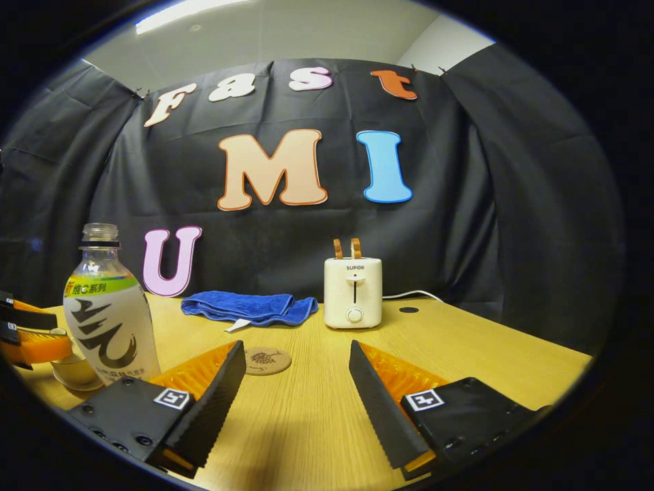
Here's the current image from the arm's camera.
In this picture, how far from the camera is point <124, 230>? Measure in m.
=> That's 0.647 m.
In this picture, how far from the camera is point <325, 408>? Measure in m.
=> That's 0.183 m.
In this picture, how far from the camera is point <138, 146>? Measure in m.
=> That's 0.672 m.
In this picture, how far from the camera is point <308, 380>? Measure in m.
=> That's 0.247 m.
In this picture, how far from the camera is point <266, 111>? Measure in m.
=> That's 0.687 m.
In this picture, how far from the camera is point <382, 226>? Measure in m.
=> That's 0.682 m.
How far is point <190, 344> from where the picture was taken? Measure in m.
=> Its depth is about 0.316 m.
